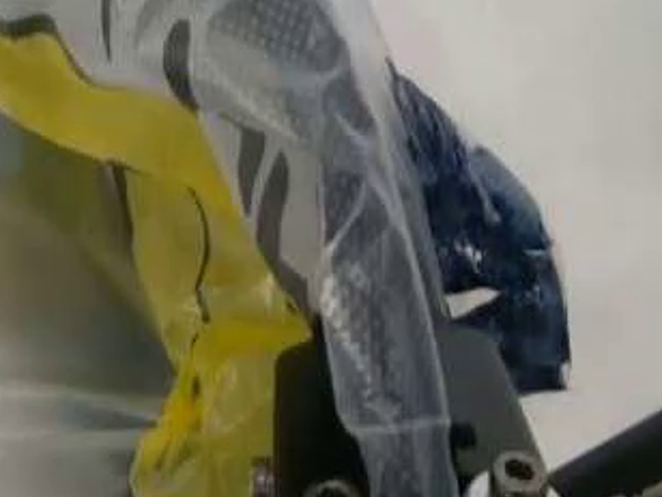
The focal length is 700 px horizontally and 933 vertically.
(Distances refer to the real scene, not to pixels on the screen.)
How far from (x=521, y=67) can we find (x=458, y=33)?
3.9 cm

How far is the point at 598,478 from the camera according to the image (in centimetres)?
50.7

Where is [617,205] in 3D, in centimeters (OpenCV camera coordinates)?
(16.8, -1.8, 42.1)

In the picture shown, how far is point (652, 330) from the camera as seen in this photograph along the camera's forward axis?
46.4 centimetres

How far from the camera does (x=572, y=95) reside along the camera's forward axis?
1.273 feet

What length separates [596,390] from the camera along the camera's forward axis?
1.570ft

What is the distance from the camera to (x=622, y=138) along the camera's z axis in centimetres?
40.3

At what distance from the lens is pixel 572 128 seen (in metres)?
0.396

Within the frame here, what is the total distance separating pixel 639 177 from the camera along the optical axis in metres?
0.415

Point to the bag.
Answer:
(151,224)

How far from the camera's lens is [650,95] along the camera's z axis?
15.55 inches

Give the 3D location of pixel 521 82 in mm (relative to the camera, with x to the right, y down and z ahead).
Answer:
(100, -65, 381)
